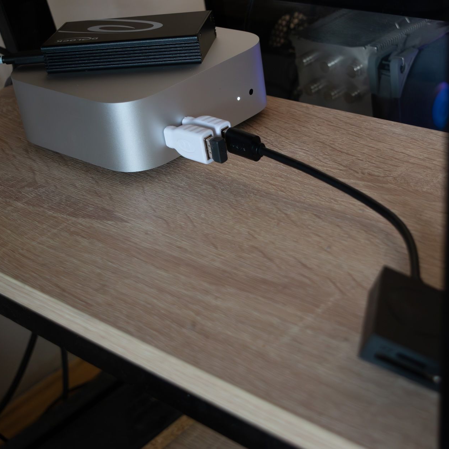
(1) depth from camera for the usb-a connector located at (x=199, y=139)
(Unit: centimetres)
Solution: The usb-a connector located at (x=199, y=139) sits about 58.3 centimetres away.
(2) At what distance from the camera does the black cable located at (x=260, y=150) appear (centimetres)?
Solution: The depth is 57.5 centimetres.
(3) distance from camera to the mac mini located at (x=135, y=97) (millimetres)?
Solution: 587 millimetres from the camera.
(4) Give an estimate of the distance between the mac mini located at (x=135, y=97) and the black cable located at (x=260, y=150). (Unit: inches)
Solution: ~3.2 inches
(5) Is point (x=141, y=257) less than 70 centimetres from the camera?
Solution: Yes.
